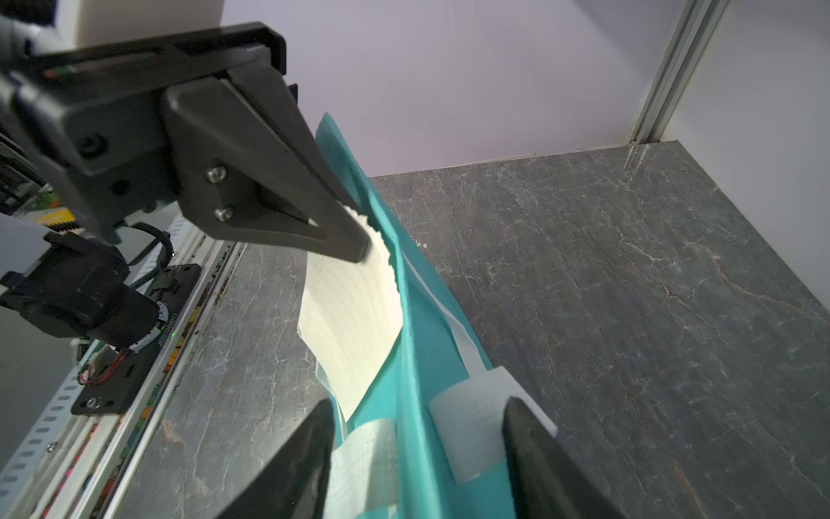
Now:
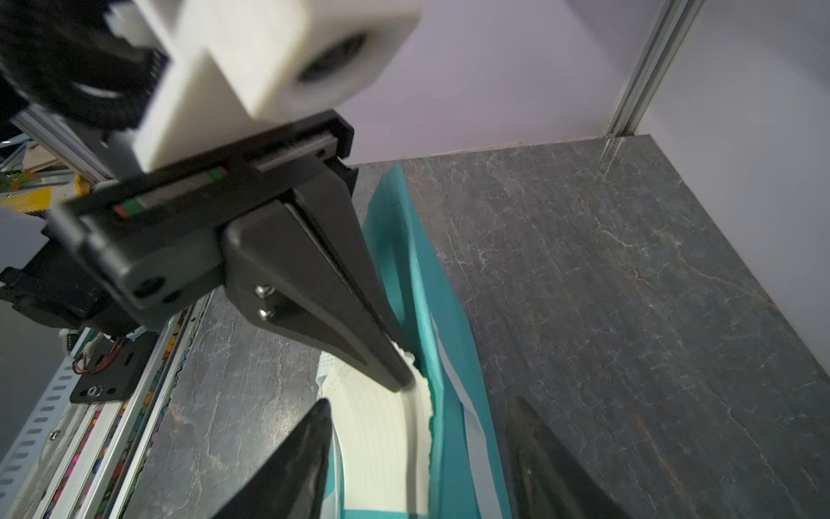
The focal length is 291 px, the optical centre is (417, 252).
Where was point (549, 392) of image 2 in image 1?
[566, 425]
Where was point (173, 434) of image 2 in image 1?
[163, 452]
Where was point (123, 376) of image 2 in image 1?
[123, 388]
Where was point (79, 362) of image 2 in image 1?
[84, 373]
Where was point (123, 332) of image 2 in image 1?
[127, 343]
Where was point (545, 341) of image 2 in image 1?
[561, 365]
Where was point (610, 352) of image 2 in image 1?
[638, 380]
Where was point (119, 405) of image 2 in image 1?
[116, 418]
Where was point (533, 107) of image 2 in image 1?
[547, 116]
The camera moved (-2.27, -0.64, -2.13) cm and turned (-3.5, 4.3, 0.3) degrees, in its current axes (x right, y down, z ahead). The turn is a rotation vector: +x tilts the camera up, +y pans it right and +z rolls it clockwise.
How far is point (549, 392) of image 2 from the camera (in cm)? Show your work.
In image 1: (566, 425)
Lens distortion: small, but non-square pixels can throw off triangulation
Depth by eye ≈ 30.5 cm
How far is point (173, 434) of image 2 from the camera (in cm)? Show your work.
In image 1: (163, 452)
Lens distortion: small, but non-square pixels can throw off triangulation
Depth by eye ≈ 32.3 cm
